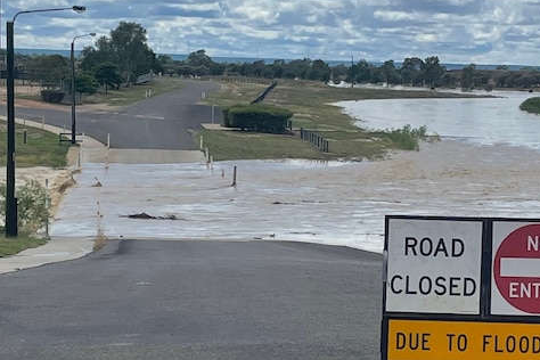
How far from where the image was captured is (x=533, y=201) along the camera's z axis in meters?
47.7

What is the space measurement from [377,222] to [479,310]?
108ft

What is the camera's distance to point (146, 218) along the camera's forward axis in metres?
42.1

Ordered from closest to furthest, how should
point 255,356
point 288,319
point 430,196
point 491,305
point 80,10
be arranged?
1. point 491,305
2. point 255,356
3. point 288,319
4. point 80,10
5. point 430,196

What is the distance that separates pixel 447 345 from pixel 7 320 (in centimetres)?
689

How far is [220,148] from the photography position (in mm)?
73867

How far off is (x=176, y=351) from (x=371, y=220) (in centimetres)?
3105

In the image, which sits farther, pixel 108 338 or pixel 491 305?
pixel 108 338

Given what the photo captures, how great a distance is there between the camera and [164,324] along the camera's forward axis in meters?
12.8

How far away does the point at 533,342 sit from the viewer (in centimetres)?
775

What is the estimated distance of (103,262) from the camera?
2375cm

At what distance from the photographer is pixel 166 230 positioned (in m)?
38.4

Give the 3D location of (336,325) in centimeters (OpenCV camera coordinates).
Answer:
(73, 158, 1246)

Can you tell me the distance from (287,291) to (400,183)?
41.5 m

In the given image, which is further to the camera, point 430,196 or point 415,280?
point 430,196

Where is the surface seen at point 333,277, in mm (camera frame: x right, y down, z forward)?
(1060, 1634, 19195)

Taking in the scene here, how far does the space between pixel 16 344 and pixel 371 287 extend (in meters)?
7.03

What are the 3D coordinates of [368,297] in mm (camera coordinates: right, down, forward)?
(1339, 1604, 15532)

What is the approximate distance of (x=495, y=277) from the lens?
7.72 metres

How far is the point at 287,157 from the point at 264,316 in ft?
193

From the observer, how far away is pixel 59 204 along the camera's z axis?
4700 cm

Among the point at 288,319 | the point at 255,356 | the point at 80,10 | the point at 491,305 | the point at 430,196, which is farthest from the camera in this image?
the point at 430,196
